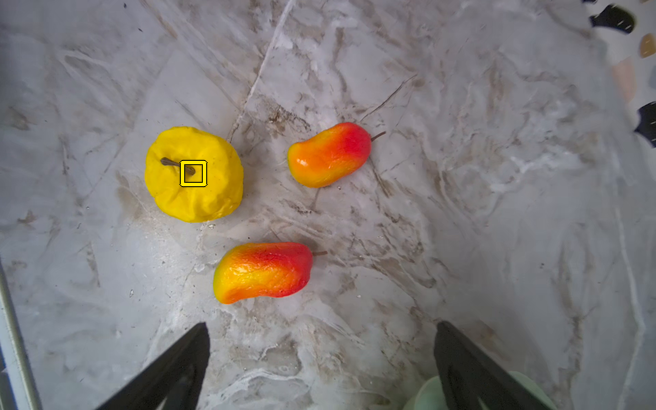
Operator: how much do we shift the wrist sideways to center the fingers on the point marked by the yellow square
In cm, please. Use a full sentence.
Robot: To be in line with the point marked by the yellow square, the fingertips should slide 8.8 cm left.
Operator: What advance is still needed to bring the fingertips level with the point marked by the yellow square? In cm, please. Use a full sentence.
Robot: Depth-wise, along the approach, the point marked by the yellow square lies in front of the fingers by 9.0 cm.
